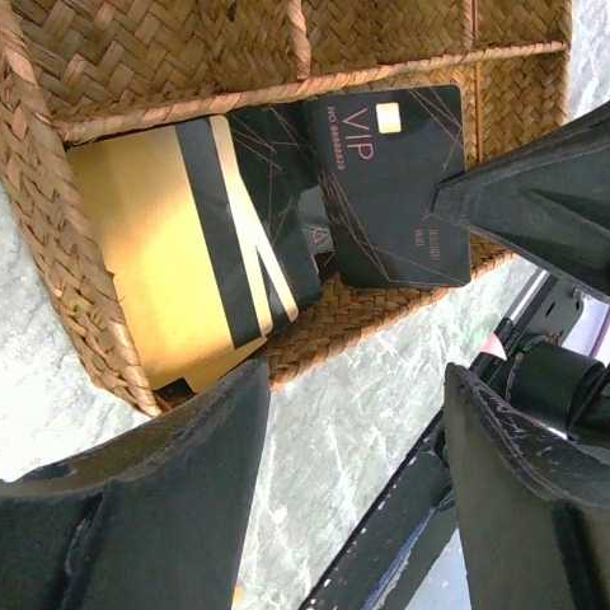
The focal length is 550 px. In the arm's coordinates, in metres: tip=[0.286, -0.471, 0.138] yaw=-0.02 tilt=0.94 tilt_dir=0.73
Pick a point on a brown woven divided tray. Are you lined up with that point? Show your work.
Brown woven divided tray: pixel (80, 70)
Going straight down, the gripper lands at: (213, 309)
Error right in the image ≈ -0.023 m
Error up in the image ≈ 0.083 m
Image right, in the arm's axes = (cos(yaw), sin(yaw)) = (cos(-0.02), sin(-0.02)) = (1.000, -0.020)
Image up, in the arm's axes = (-sin(yaw), cos(yaw)) = (0.020, 1.000)
Move = error right × image right + error up × image up = -0.023 × (1.000, -0.020) + 0.083 × (0.020, 1.000) = (-0.021, 0.083) m
Target = tip + move = (0.286, -0.471) + (-0.021, 0.083) = (0.265, -0.388) m
Length of the move = √((-0.021)² + 0.083²) = 0.086 m
Lined up (within 0.02 m)? 0.086 ≥ 0.02, so no
